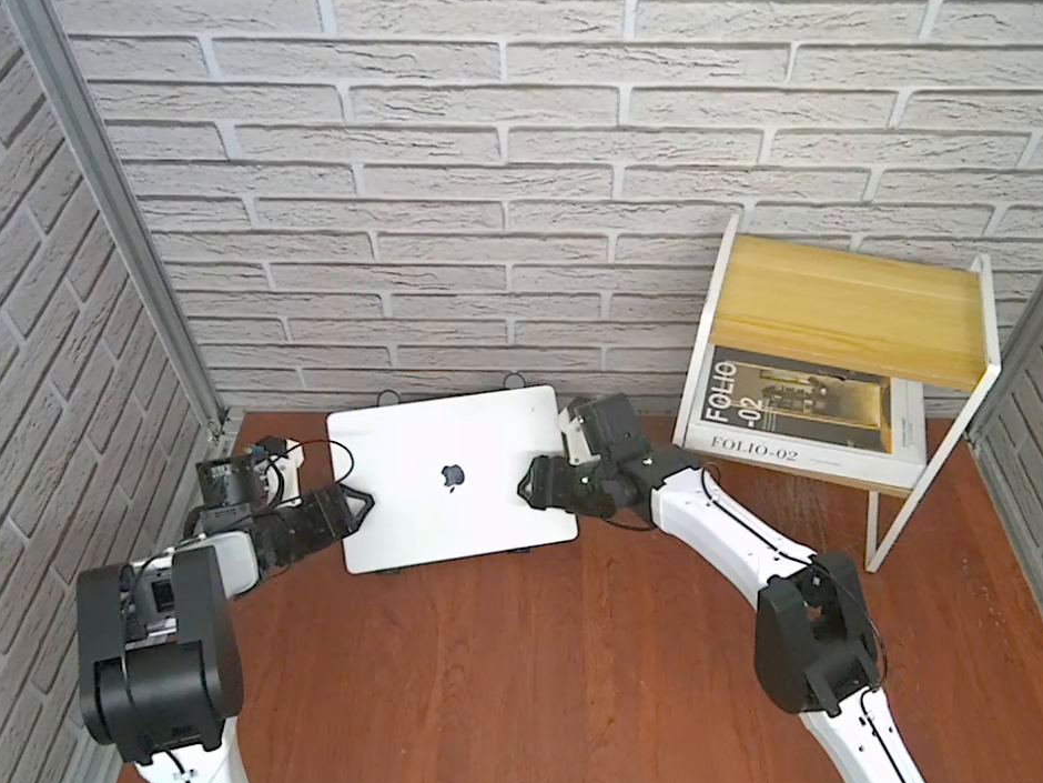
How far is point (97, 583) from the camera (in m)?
0.571
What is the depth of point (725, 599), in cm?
103.1
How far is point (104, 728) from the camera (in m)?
0.547
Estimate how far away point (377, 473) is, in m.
1.058
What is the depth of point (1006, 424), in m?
1.218
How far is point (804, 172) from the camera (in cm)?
96.5
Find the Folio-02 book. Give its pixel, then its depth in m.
(752, 407), 0.966 m
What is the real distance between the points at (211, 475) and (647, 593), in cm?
53.7
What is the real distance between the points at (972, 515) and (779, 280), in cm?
47.7
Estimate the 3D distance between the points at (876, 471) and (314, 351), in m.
0.788
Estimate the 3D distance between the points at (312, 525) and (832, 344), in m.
0.612
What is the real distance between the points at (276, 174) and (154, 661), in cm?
64.9
